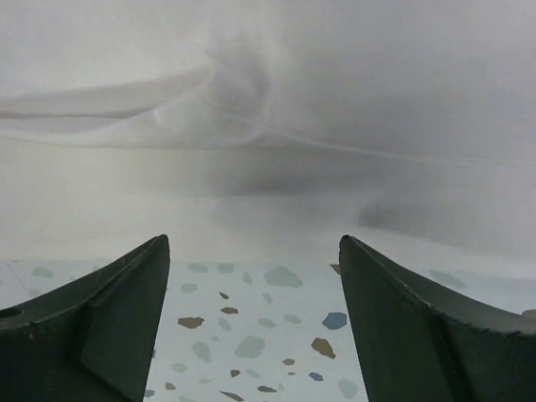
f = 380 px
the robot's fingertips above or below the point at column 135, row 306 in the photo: above
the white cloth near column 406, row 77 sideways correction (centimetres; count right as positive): 5.3
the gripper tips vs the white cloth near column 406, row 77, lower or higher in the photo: lower
